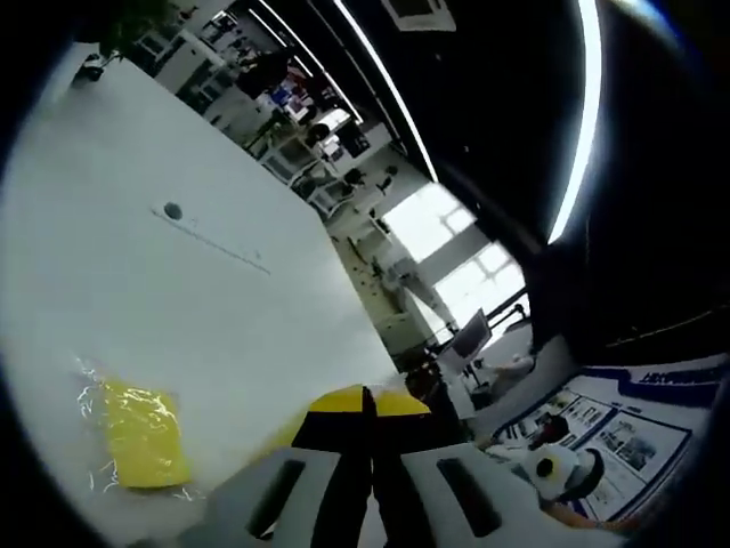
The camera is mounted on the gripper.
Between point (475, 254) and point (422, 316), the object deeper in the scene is point (475, 254).
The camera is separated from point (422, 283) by 4.90 m.
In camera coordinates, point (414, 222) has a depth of 5.48 m.
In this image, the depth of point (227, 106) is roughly 1.77 m.
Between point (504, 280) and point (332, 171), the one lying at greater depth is point (504, 280).
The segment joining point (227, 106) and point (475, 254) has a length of 5.01 m.
